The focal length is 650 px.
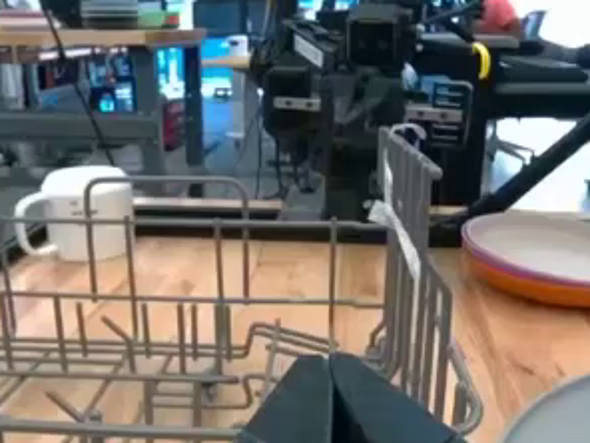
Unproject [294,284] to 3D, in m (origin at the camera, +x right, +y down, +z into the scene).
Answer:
(-0.002, 0.064, 0.653)

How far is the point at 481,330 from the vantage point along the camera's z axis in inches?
21.63

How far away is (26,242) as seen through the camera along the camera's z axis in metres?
0.689

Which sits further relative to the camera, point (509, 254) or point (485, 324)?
point (509, 254)

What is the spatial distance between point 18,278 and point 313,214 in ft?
1.171

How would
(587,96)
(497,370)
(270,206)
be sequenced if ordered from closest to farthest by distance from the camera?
(497,370)
(270,206)
(587,96)

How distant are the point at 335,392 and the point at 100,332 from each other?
481mm

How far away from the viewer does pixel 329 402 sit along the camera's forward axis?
0.281 feet

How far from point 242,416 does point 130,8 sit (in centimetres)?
216.3

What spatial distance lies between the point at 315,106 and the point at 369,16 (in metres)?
0.091

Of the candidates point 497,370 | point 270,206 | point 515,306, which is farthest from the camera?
point 270,206

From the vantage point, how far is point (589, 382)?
36.6 centimetres

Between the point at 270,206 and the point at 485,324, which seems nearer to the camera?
the point at 485,324

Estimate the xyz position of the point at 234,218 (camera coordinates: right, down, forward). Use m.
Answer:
(-0.080, -0.003, 0.848)

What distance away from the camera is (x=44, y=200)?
2.263 feet

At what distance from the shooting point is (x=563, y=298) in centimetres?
58.9

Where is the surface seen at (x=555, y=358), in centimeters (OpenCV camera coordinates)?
(20.3, 10.7, 50.4)

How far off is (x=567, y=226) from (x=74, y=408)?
22.50 inches

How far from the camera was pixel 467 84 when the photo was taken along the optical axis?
596 mm

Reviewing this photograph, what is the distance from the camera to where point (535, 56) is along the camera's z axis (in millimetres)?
1427

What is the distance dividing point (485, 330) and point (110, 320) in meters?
0.323

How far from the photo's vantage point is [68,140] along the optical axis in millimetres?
2458

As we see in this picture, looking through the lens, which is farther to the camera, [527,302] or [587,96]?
[587,96]
